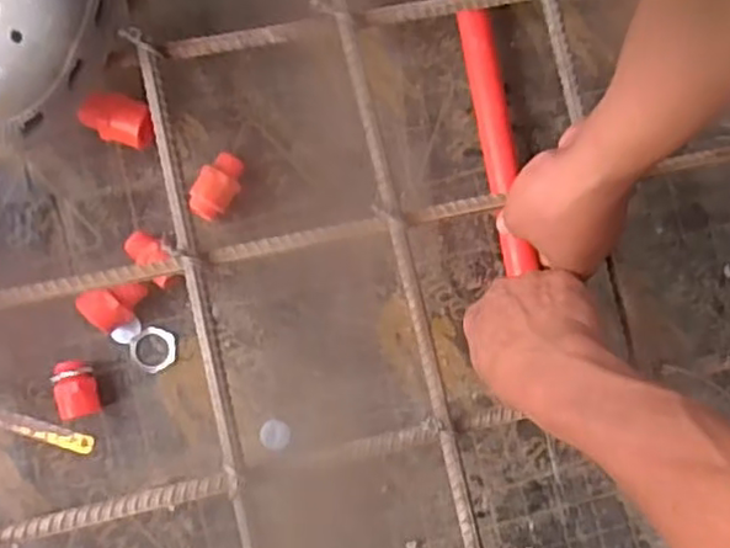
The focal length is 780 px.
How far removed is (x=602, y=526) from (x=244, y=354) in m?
0.307

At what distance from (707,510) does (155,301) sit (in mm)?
422

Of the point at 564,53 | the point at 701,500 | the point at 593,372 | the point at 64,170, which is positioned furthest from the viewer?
the point at 64,170

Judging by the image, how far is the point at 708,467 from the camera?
338mm

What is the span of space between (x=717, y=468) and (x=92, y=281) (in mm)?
425

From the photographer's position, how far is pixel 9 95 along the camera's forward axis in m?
0.518

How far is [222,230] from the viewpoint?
61.0cm

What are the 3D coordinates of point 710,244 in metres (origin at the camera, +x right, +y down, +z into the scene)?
(0.282, -0.025, 0.608)

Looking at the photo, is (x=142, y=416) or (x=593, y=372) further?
(x=142, y=416)

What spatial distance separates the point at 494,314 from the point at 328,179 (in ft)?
0.605

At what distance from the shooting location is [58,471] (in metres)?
0.592

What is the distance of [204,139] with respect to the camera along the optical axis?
629mm

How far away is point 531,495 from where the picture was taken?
1.927ft

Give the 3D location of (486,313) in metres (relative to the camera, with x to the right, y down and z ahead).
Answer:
(0.082, 0.026, 0.513)

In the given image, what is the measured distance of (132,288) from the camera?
584 mm

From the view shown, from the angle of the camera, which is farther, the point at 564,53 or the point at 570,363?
the point at 564,53

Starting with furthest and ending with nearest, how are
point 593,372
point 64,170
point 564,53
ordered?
point 64,170
point 564,53
point 593,372

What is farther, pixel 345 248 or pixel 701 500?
pixel 345 248

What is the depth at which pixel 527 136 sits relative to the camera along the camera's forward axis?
2.051 ft

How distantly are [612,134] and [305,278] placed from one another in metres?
0.271

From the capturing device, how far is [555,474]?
1.928 ft

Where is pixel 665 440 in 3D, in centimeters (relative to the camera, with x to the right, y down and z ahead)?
(14.6, 8.1, 36.2)

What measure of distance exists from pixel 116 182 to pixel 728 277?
1.589 feet
